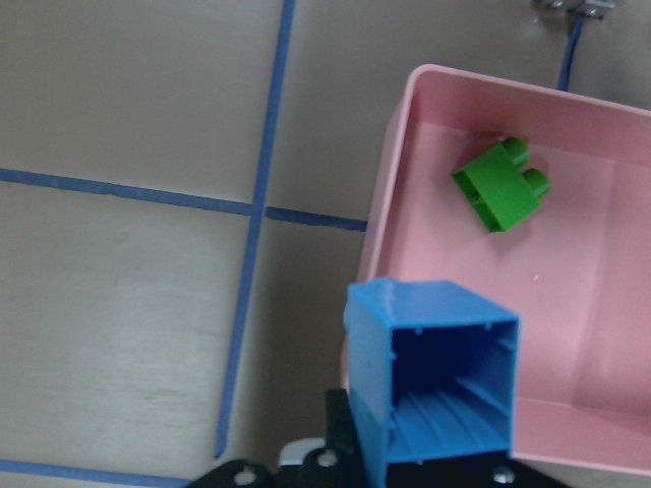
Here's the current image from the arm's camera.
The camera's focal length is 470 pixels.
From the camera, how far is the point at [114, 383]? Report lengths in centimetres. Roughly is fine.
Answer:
40 centimetres
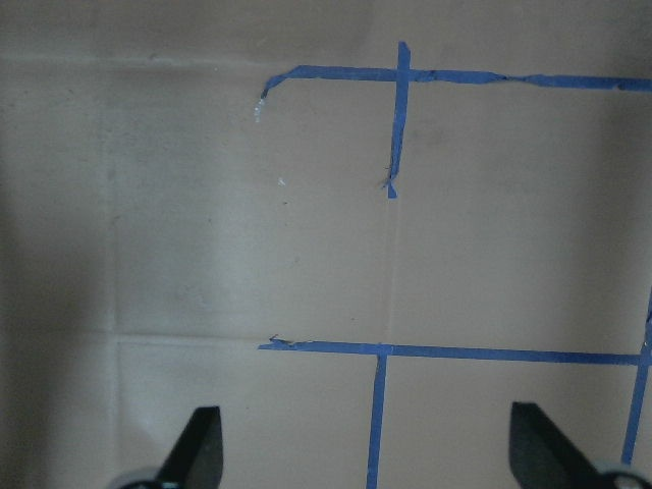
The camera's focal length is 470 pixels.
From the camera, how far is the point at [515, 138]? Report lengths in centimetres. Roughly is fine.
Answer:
40 centimetres
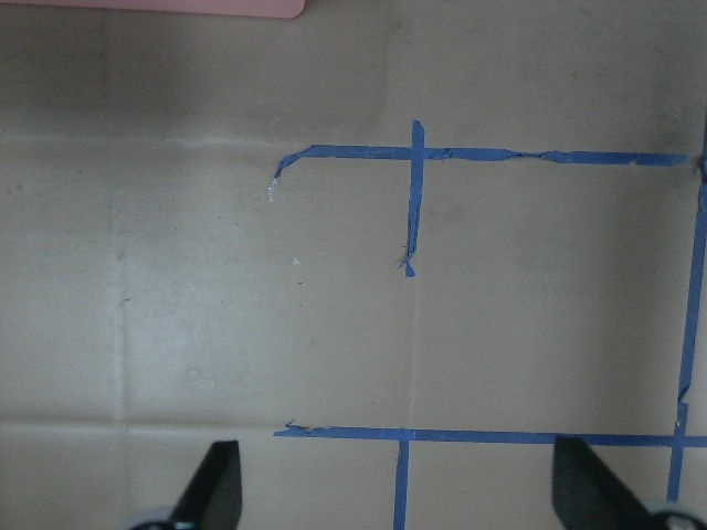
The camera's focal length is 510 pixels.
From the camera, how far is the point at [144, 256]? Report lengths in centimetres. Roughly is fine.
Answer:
43 centimetres
